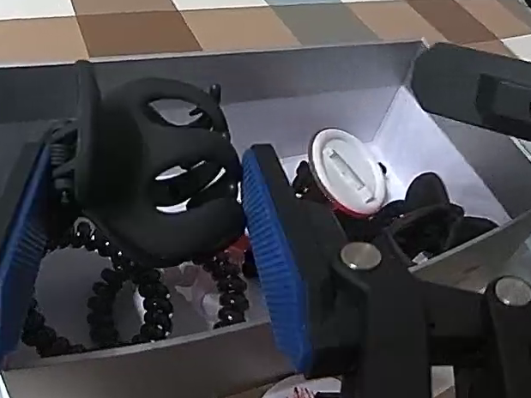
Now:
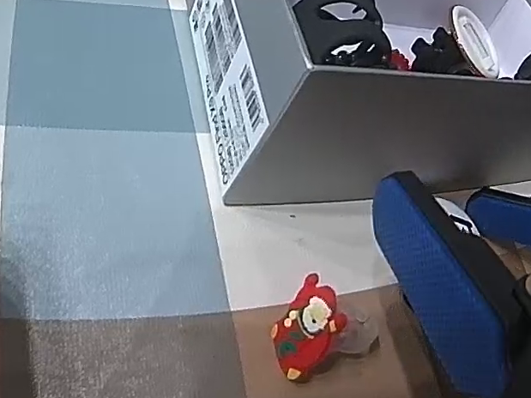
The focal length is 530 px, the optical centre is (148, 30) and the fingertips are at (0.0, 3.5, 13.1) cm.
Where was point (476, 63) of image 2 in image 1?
[346, 202]
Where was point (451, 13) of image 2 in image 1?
[314, 143]
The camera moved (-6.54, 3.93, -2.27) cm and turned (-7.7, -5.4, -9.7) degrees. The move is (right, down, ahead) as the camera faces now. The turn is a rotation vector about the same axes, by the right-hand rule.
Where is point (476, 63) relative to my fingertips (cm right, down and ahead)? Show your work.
Same point in image 1: (346, 202)
Lens distortion: too large to triangulate
Depth by eye ≈ 20.7 cm
Right of the camera ≈ 14.9 cm
Down from the camera ≈ 1.5 cm
Offset = (right, down, depth) − fingertips = (14.9, 1.5, 20.7) − (0.0, 3.5, 13.1) = (14.9, -2.0, 7.6) cm
If I closed now, would that point be between the fingertips? no
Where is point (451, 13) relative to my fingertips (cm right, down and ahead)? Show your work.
Same point in image 1: (314, 143)
Lens distortion: too large to triangulate
Depth by eye ≈ 22.0 cm
Right of the camera ≈ 14.3 cm
Down from the camera ≈ -0.8 cm
Offset = (right, down, depth) − fingertips = (14.3, -0.8, 22.0) − (0.0, 3.5, 13.1) = (14.3, -4.3, 8.9) cm
If I closed now, would that point be between the fingertips? no
